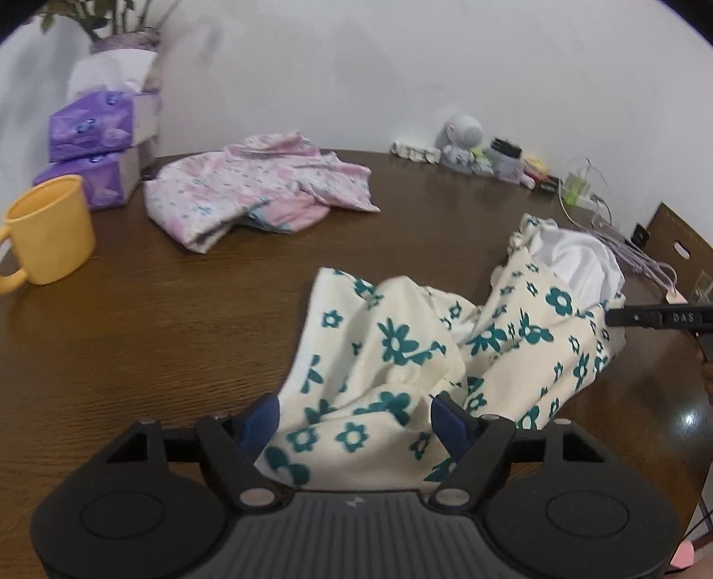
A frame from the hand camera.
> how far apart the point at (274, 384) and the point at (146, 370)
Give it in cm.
My estimate is 9.0 cm.
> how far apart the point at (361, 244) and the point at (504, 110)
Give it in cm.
My estimate is 67.1 cm.
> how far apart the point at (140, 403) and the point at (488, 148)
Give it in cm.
My estimate is 87.9 cm.
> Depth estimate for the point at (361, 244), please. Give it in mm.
I'd say 342 mm.
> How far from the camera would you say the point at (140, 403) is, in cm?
Depth: 16.9 cm.
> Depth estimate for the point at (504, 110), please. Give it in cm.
Approximately 65.8 cm.
